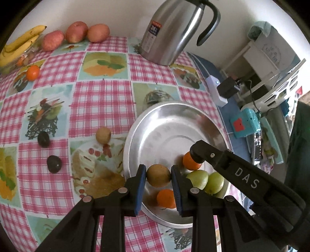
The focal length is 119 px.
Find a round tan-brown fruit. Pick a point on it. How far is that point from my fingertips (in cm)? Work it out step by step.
Where the fingertips would meet: pixel (156, 167), depth ≈ 13.1 cm
Round tan-brown fruit: pixel (158, 175), depth ≈ 10.8 cm
Ahead = object depth - fingertip depth = 10.8 - 13.1 = -2.3 cm
Right of the fingertips ≈ 0.2 cm
Down from the fingertips ≈ 0.2 cm
Distance = sqrt(ahead^2 + right^2 + down^2) = sqrt((-2.3)^2 + 0.2^2 + 0.2^2) = 2.3 cm
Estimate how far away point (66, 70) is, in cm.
18.3
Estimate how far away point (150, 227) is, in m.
0.16
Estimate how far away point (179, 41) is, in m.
0.24
